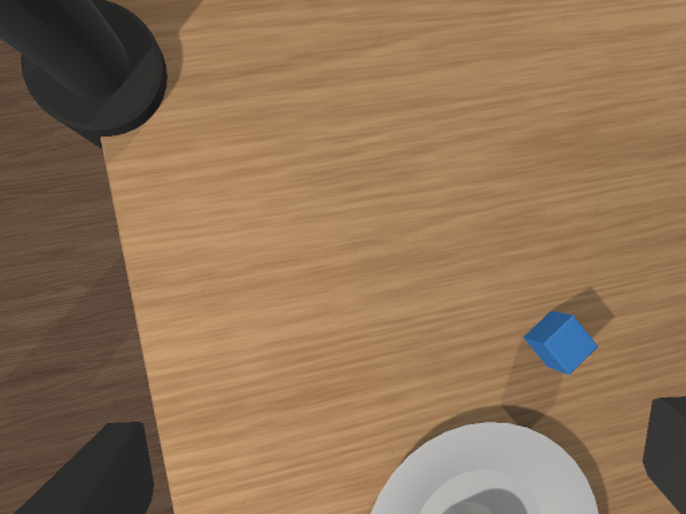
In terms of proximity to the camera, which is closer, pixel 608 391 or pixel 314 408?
pixel 314 408

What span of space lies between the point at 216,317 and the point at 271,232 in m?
0.07

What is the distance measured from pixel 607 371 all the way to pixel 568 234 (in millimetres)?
119

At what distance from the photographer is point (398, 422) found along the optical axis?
379 mm

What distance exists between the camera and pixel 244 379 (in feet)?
1.19

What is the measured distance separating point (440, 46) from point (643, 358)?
1.016 ft

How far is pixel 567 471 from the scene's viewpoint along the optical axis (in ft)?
1.26

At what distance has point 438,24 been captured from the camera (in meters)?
0.39

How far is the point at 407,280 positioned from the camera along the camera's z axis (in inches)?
14.99

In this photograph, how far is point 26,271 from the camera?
3.107 ft

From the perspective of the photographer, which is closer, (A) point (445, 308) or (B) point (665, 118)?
(A) point (445, 308)

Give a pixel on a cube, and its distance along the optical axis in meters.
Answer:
(560, 341), 0.365 meters

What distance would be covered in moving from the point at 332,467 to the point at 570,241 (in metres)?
0.26

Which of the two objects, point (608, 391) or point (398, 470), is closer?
point (398, 470)

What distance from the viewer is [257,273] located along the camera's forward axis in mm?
363

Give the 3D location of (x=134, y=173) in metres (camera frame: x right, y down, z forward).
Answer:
(-0.150, -0.060, 0.350)

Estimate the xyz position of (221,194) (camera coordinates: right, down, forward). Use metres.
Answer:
(-0.090, -0.046, 0.360)

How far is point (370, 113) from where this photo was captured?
1.236 feet
